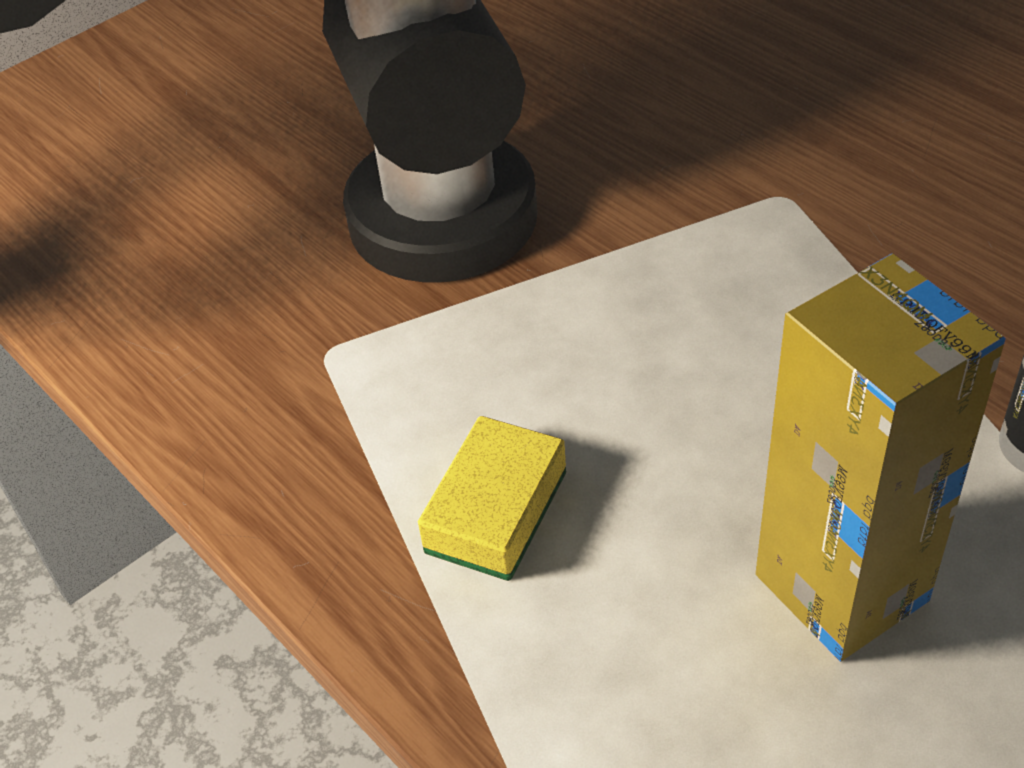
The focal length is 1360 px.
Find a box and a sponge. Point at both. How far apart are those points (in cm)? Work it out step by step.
Box: at (870, 449), depth ≈ 61.0 cm
Sponge: at (493, 497), depth ≈ 78.4 cm
Difference in the image plane ≈ 17.5 cm
Depth difference = 78.4 - 61.0 = 17.4 cm
Distance = sqrt(difference in the image plane^2 + depth difference^2) = sqrt(17.5^2 + 17.4^2) = 24.7 cm
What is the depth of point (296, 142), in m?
1.07
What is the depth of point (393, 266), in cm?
94.9
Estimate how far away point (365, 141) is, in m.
1.07
